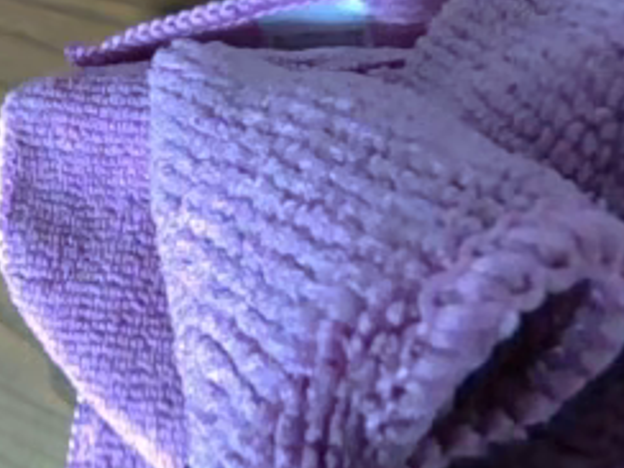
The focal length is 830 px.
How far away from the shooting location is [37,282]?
0.147 meters

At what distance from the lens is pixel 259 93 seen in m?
0.088

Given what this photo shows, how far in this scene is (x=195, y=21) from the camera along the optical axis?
0.145m

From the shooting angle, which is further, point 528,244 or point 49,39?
point 49,39

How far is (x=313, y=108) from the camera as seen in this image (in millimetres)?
82

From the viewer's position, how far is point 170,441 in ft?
0.438

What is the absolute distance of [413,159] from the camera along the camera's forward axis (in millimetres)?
75

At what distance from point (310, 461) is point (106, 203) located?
87 millimetres

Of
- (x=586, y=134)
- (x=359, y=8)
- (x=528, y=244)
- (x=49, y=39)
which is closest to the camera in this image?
(x=528, y=244)

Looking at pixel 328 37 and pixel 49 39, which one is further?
pixel 49 39

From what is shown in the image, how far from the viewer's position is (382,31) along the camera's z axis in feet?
0.431

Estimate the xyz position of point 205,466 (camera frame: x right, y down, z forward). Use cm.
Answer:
(-0.9, 2.0, 7.3)

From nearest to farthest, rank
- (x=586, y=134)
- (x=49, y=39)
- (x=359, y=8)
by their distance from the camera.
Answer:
(x=586, y=134) → (x=359, y=8) → (x=49, y=39)

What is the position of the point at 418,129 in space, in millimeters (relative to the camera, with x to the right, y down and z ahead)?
(10, -10, 79)

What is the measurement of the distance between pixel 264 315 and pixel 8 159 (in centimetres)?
9.7

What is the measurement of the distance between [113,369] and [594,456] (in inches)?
3.09

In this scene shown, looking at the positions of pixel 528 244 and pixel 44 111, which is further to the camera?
pixel 44 111

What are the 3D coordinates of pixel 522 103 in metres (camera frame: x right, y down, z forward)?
(0.023, -0.014, 0.090)

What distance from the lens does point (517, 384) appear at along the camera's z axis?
0.252ft

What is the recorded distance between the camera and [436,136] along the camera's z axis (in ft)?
0.253

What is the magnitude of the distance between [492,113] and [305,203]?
28 millimetres

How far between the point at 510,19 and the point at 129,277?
0.252ft
